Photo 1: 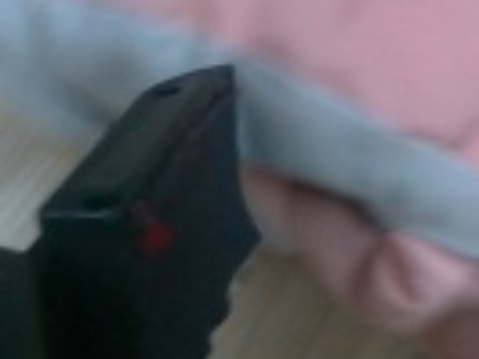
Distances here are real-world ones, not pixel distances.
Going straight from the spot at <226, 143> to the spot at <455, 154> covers 3.1 cm.
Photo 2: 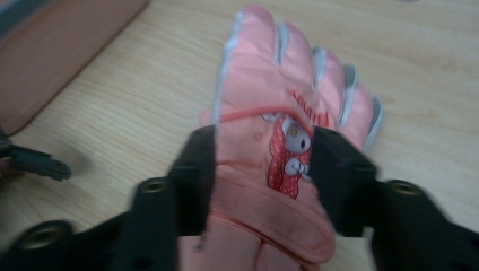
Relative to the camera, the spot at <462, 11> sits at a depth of 26.0 cm.
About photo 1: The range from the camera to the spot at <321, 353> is 17.6 cm.
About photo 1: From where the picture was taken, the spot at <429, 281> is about 11.2 cm away.
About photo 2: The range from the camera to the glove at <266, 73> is 14.0 cm.
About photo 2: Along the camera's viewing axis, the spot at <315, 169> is 9.0 cm out.
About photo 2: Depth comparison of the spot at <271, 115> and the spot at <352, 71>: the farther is the spot at <352, 71>.
